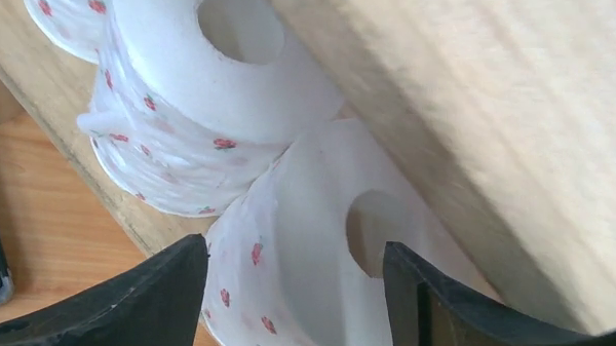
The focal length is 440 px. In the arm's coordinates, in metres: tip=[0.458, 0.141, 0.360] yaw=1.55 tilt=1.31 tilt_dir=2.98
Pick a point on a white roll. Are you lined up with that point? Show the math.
White roll: at (291, 207)
Going straight down, the gripper lands at: (264, 264)
Error right in the image ≈ 0.006 m
Error up in the image ≈ 0.020 m
Image right, in the arm's axes = (cos(yaw), sin(yaw)) = (cos(1.55), sin(1.55)) = (0.021, 1.000)
Image up, in the arm's axes = (-sin(yaw), cos(yaw)) = (-1.000, 0.021)
Move = error right · image right + error up · image up = 0.006 · (0.021, 1.000) + 0.020 · (-1.000, 0.021) = (-0.020, 0.006) m
Goal = tip + move = (0.458, 0.141) + (-0.020, 0.006) = (0.438, 0.147) m
Distance to move = √((-0.020)² + 0.006²) = 0.021 m
Lined up (within 0.02 m)? 0.021 ≥ 0.02, so no
